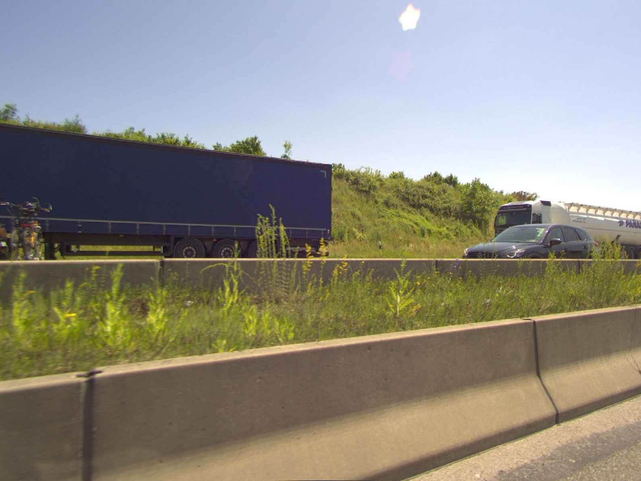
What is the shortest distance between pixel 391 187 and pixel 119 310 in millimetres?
39759

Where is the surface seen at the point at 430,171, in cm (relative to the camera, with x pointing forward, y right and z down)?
(5289, 1484, -891)

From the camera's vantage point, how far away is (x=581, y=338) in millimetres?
3974

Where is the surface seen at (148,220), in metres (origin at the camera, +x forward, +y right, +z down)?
(12.86, -5.55, -0.63)

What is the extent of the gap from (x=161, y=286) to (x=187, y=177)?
11236 mm

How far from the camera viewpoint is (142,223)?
12.8 m

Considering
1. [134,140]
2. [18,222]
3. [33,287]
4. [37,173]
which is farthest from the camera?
[134,140]

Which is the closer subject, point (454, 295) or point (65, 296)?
point (65, 296)

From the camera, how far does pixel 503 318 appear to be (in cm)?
343

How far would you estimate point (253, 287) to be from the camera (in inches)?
152

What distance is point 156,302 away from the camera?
3.35m

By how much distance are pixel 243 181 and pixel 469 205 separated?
31828 millimetres

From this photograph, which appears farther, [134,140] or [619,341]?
[134,140]

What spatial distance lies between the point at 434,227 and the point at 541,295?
32615 mm

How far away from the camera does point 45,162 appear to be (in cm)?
1155

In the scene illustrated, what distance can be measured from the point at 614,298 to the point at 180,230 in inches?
473

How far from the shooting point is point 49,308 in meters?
2.66

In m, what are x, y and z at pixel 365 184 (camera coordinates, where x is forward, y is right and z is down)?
(38.71, 4.40, -5.29)

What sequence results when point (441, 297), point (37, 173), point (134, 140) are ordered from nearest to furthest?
point (441, 297), point (37, 173), point (134, 140)

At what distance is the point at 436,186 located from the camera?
4384 centimetres

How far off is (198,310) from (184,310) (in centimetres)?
26

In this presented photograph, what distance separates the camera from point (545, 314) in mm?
3694

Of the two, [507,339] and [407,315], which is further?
[507,339]
